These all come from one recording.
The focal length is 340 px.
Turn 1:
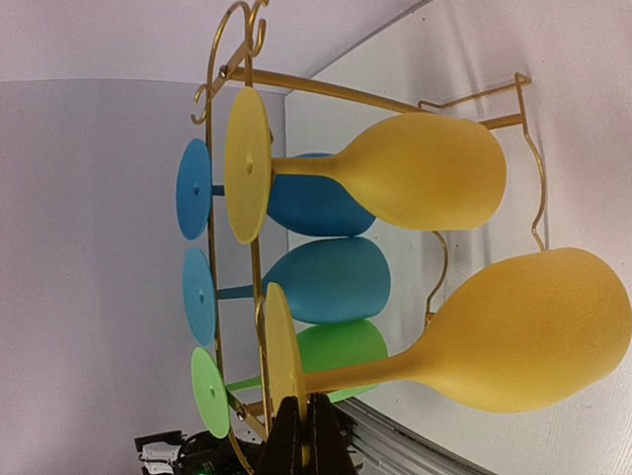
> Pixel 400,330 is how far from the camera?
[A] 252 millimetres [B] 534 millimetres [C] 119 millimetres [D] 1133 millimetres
[B] 534 millimetres
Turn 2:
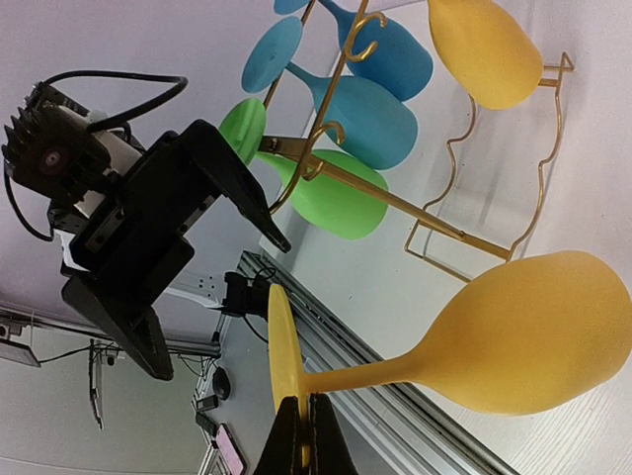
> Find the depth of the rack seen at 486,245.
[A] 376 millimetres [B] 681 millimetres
[A] 376 millimetres
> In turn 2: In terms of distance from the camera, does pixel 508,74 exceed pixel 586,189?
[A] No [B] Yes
[A] No
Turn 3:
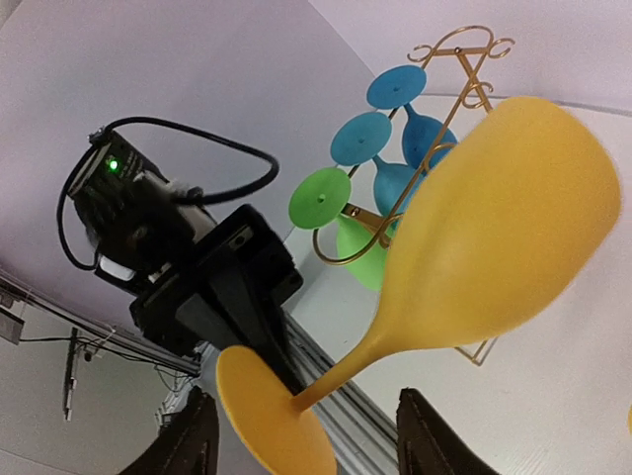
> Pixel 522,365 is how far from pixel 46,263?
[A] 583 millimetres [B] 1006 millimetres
[B] 1006 millimetres
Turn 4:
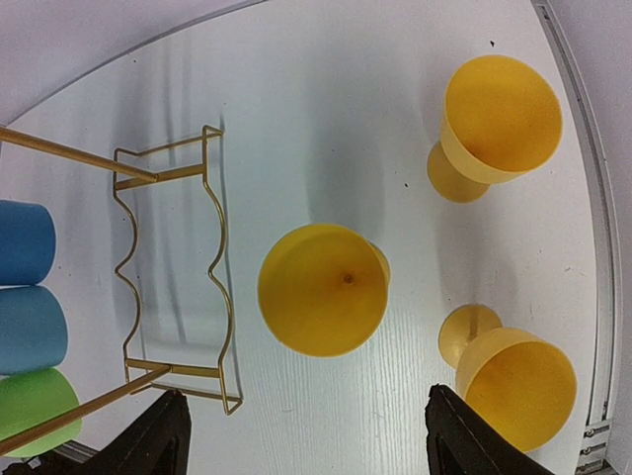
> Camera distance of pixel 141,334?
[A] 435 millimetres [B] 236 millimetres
[A] 435 millimetres
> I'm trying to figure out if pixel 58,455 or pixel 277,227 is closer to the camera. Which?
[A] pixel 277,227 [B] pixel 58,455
[A] pixel 277,227
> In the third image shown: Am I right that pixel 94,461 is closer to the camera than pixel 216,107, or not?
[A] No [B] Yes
[A] No
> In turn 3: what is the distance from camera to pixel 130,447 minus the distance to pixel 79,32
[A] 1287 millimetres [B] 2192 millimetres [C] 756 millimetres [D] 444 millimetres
[D] 444 millimetres
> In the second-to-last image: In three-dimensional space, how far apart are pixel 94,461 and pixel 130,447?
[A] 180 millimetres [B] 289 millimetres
[A] 180 millimetres
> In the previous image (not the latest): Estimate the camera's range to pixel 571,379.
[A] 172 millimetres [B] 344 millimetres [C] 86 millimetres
[B] 344 millimetres
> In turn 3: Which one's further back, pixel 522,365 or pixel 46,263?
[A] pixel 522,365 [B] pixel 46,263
[B] pixel 46,263
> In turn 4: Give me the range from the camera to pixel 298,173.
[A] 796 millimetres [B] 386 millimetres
[B] 386 millimetres
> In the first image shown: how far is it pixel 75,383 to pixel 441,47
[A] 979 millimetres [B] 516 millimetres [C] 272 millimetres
[A] 979 millimetres
